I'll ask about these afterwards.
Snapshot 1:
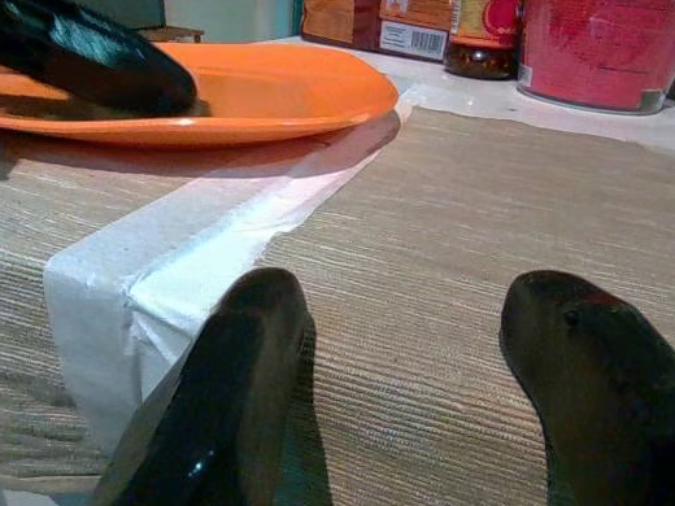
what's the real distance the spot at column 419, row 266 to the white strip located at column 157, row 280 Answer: ~0.063 metres.
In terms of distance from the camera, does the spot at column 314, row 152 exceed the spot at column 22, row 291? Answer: Yes.
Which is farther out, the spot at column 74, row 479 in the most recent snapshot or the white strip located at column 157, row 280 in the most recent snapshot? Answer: The spot at column 74, row 479 in the most recent snapshot.
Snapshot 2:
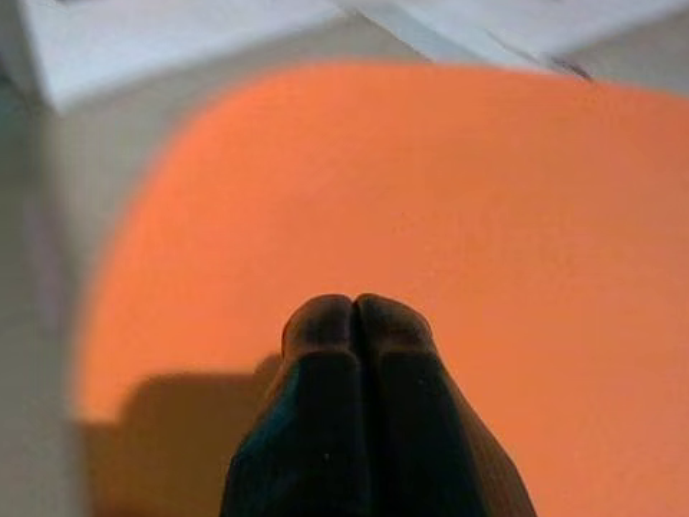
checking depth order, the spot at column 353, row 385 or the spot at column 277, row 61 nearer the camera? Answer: The spot at column 353, row 385.
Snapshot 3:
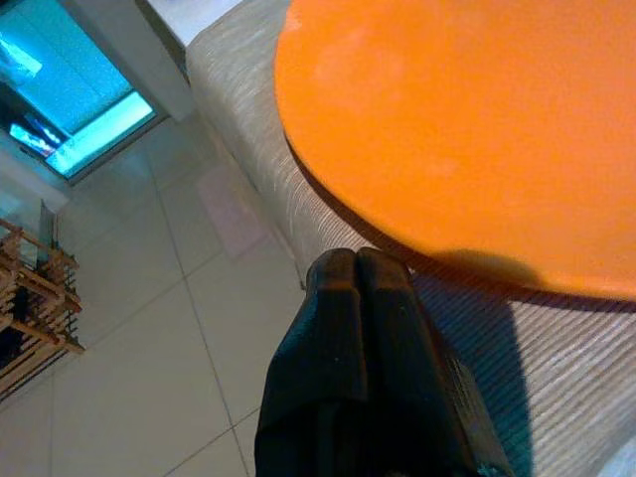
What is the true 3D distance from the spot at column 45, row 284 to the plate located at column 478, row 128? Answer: ~1.402 metres.
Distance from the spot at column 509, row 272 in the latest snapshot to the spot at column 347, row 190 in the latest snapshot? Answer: ~0.049 metres.
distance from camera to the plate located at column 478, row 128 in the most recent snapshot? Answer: ~0.115 metres.
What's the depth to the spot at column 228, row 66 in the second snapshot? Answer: ~0.277 metres.
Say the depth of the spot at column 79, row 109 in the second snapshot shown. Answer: ~0.256 metres.
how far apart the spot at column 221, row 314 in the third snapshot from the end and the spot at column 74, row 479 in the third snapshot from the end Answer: ~0.112 metres.
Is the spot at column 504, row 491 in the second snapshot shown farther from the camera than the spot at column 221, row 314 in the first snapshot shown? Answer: No.
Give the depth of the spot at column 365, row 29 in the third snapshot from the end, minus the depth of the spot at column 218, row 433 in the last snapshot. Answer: -0.377 metres.
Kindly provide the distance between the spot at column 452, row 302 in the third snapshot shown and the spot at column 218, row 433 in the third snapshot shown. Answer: ~0.931 metres.
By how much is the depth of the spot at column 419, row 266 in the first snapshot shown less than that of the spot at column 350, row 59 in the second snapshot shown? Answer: 0.140 metres.
